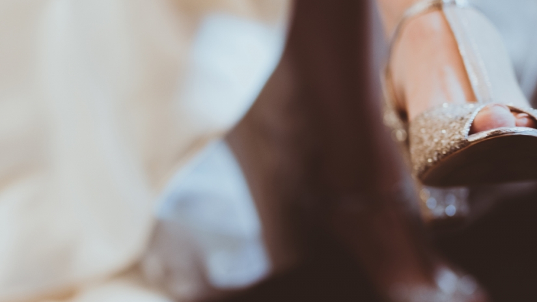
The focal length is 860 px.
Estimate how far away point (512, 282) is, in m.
0.74
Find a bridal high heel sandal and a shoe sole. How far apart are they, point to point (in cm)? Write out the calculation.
Bridal high heel sandal: pixel (454, 121), depth ≈ 49.0 cm
Shoe sole: pixel (499, 161), depth ≈ 48.8 cm
Offset in the image plane ≈ 3.4 cm
Depth offset = 49.0 - 48.8 = 0.2 cm
Distance = sqrt(offset in the image plane^2 + depth offset^2) = sqrt(3.4^2 + 0.2^2) = 3.4 cm
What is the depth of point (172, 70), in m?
0.70
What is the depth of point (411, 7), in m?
0.55
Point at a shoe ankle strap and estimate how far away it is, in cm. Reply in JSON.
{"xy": [421, 11], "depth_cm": 55.0}
